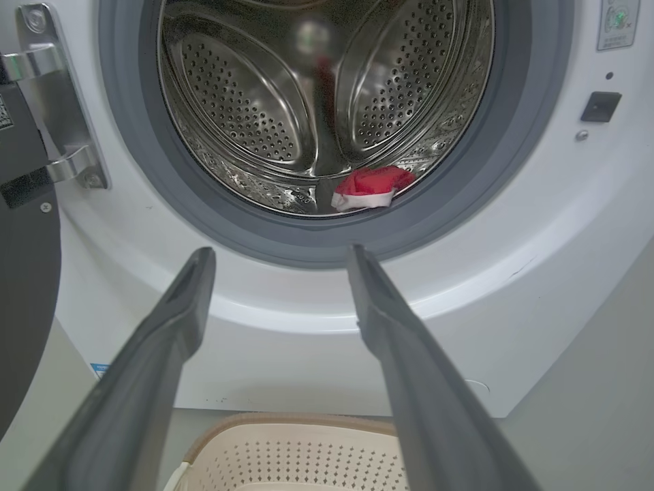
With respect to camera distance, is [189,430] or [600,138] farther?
[189,430]

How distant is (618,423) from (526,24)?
0.638 meters

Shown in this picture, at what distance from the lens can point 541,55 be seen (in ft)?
0.803

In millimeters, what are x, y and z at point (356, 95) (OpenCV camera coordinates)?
(54, -278, 627)

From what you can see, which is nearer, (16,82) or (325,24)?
(16,82)

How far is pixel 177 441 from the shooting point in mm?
482

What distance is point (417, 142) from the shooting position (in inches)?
25.64

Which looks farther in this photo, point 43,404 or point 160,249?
point 43,404

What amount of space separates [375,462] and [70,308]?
0.408 metres

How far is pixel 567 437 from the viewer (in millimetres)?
551

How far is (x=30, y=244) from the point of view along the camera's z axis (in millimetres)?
226

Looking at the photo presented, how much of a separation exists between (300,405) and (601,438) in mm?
467

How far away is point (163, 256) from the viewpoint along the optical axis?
1.124 feet

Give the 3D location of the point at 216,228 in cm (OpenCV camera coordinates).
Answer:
(-11.0, -1.7, 32.4)

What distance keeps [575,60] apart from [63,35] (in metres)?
0.369

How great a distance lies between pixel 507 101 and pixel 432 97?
1.314 feet

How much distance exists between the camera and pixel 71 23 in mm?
211

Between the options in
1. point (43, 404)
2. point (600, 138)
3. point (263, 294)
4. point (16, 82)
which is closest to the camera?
point (16, 82)

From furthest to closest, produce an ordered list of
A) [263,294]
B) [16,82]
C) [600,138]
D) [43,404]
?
[43,404]
[263,294]
[600,138]
[16,82]

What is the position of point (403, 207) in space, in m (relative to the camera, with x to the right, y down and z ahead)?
(0.081, -0.041, 0.373)

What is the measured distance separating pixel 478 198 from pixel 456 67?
0.418 meters

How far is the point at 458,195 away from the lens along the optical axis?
316mm

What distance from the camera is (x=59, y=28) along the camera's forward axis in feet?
0.688
